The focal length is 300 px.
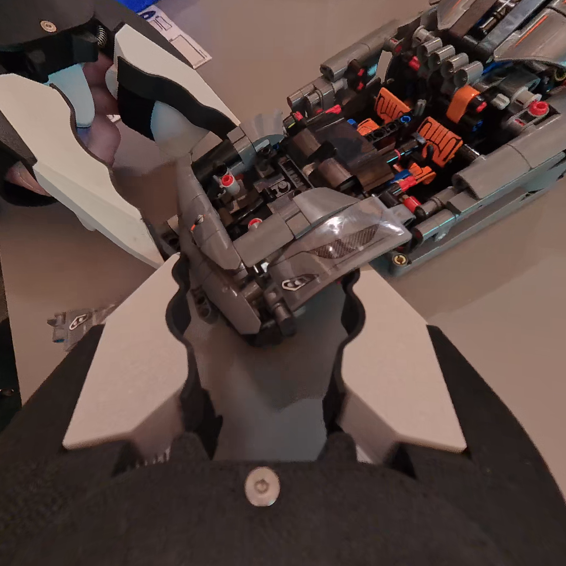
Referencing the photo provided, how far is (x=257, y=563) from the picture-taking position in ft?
0.136

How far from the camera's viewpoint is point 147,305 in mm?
93

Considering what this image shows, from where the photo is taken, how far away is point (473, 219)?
0.153 metres

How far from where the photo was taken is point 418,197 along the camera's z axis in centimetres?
15.5

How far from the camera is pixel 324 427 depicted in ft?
0.491

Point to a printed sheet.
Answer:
(179, 41)

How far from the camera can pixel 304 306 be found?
0.569 feet

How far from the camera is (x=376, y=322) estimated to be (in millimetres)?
92

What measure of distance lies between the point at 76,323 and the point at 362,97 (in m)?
0.207

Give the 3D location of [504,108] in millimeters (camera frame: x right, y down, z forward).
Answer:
(96, -76, 136)

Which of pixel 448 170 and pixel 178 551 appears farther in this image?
pixel 448 170

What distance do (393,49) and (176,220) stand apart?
0.149 meters

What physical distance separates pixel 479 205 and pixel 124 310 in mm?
145

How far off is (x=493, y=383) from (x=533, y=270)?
0.207ft

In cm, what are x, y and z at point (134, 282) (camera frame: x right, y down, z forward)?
(-10.4, 0.0, 20.1)

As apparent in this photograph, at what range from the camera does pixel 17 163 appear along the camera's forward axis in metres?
0.139

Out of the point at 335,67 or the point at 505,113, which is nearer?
the point at 505,113

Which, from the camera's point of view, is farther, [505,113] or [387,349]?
[505,113]

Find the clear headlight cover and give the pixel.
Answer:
(345, 233)
